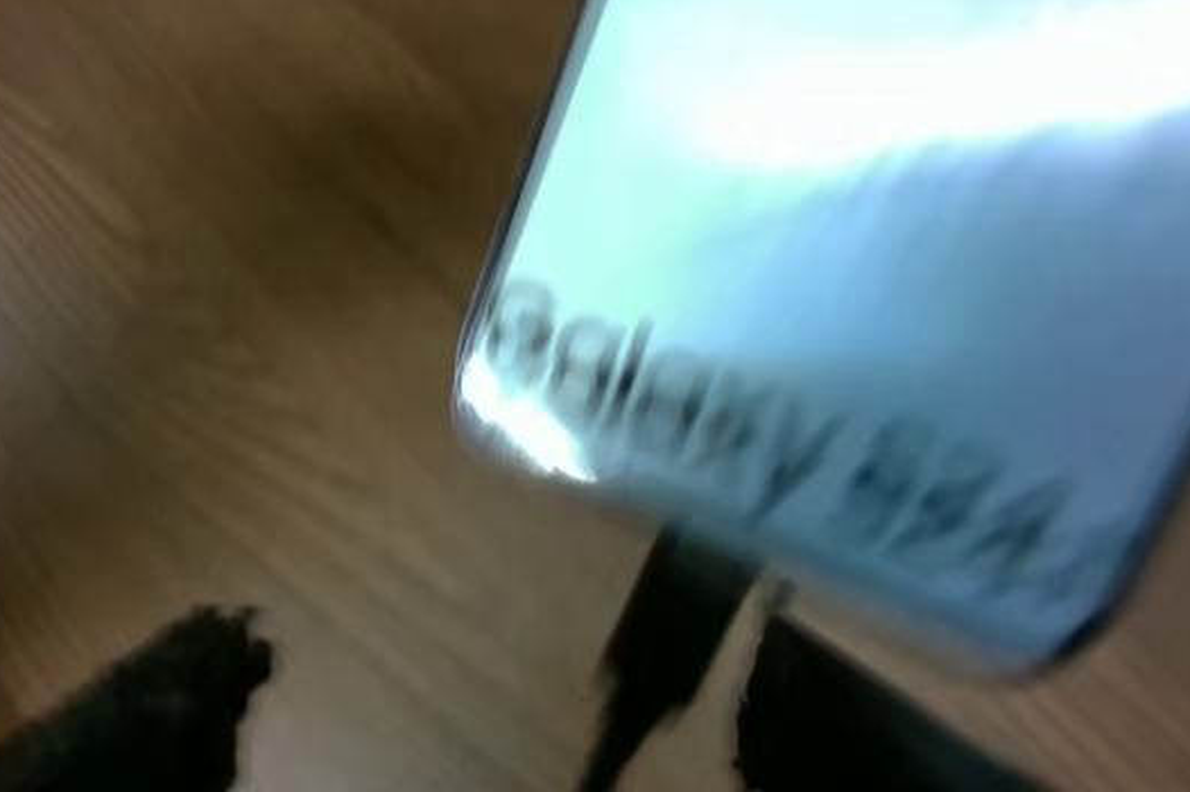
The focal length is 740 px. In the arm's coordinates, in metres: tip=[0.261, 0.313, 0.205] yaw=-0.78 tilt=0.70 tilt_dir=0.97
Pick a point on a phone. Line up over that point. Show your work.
Phone: pixel (851, 324)
Where the gripper would land: (582, 600)
Error right in the picture: about 0.042 m
Error up in the picture: about 0.037 m
Picture right, in the arm's axes = (cos(yaw), sin(yaw)) = (cos(-0.78), sin(-0.78)) = (0.711, -0.703)
Picture up, in the arm's axes = (-sin(yaw), cos(yaw)) = (0.703, 0.711)
Move = error right * picture right + error up * picture up = 0.042 * (0.711, -0.703) + 0.037 * (0.703, 0.711) = (0.056, -0.003) m
Target = tip + move = (0.261, 0.313) + (0.056, -0.003) = (0.317, 0.310) m
Distance to move = sqrt(0.056^2 + (-0.003)^2) = 0.056 m
Lined up already (within 0.02 m)? 0.056 >= 0.02, so no
